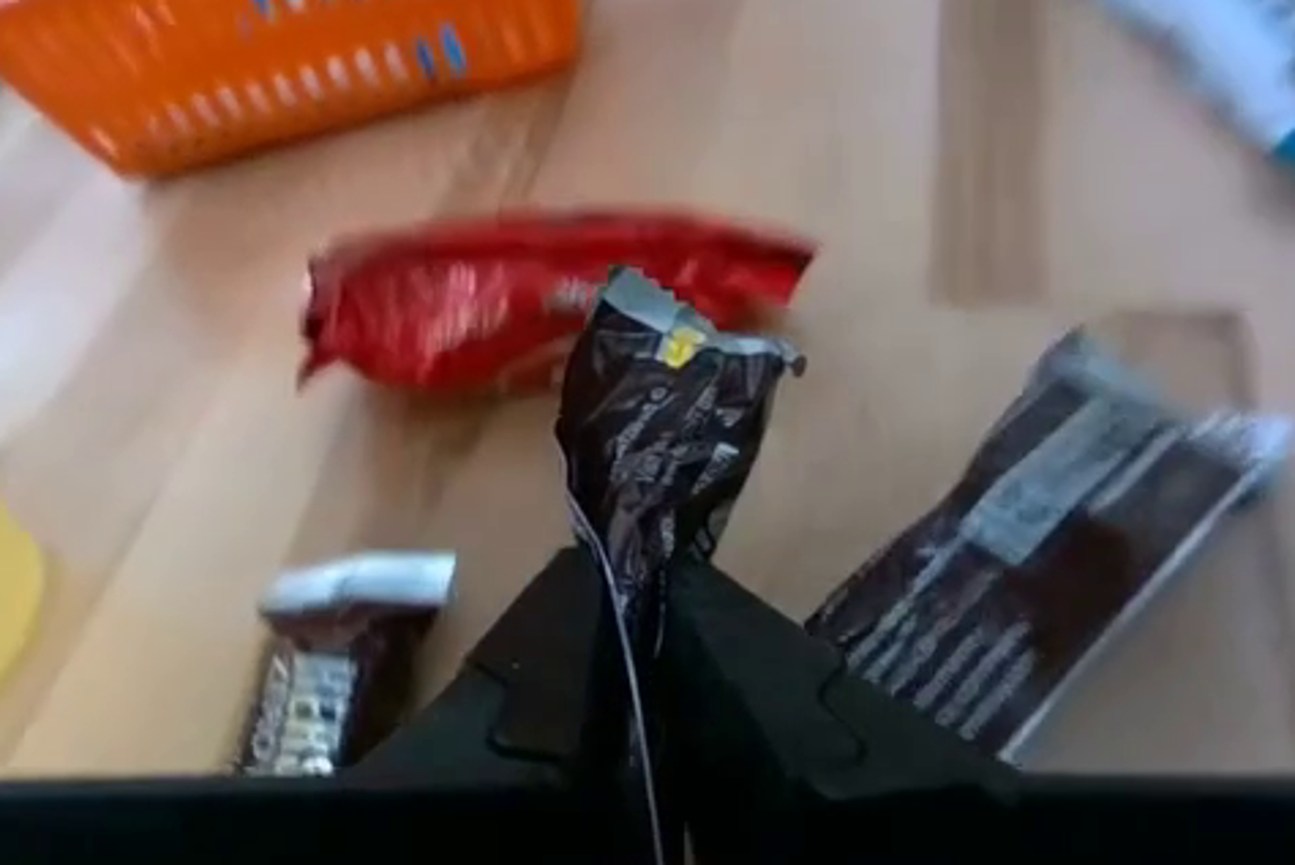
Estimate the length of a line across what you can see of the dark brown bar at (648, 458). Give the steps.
Real size ≈ 2.4 cm
Opposite edges: (558, 416), (733, 499)
Size in the image = sqrt((733 - 558)^2 + (499 - 416)^2) = 194 px
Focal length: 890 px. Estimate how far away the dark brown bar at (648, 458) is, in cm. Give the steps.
Distance from the camera = focal length * real size / size in the image = 890 * 2.4 / 194 = 11.0 cm
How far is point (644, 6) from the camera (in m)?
0.224
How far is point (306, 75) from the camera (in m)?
0.209
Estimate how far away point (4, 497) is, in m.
0.177
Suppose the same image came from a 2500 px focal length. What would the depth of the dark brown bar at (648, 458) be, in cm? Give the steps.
Distance from the camera = focal length * real size / size in the image = 2500 * 2.4 / 194 = 30.9 cm
